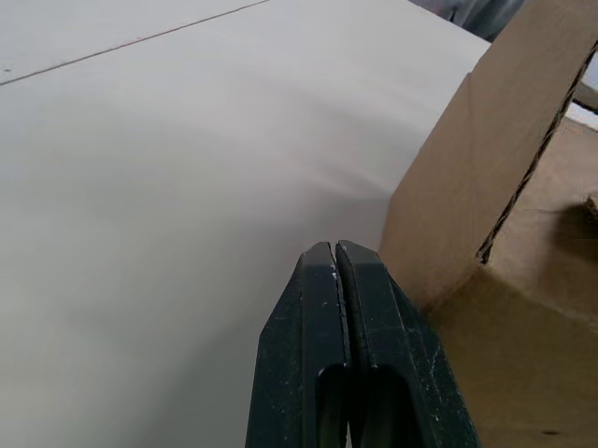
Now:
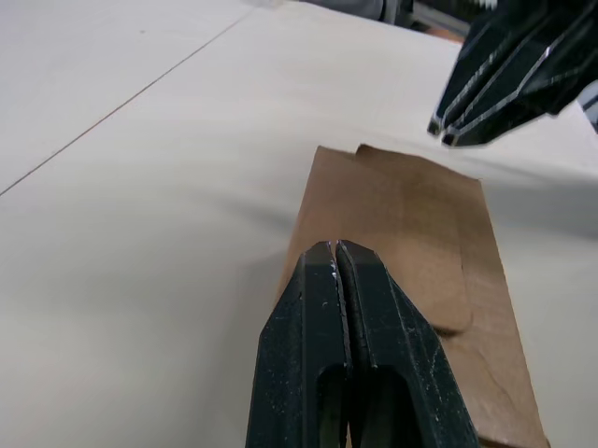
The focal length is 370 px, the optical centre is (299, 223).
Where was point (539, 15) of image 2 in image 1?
out of view
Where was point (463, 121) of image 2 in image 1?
moved
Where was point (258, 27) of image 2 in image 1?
out of view
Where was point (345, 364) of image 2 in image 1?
on the gripper
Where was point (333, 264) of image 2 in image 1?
on the gripper
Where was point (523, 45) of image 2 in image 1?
moved
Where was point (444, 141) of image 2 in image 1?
moved
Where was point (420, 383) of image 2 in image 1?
on the gripper
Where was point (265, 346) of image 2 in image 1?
on the gripper
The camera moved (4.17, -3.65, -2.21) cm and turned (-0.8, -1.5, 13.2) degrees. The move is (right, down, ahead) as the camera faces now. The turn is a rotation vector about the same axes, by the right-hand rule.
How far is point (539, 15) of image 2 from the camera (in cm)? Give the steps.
Match in image 1: out of view, so can't triangulate
Depth by eye ~ 9.7 cm
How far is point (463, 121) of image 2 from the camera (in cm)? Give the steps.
Match in image 1: it moved, so can't triangulate
Depth by eye ~ 8.8 cm
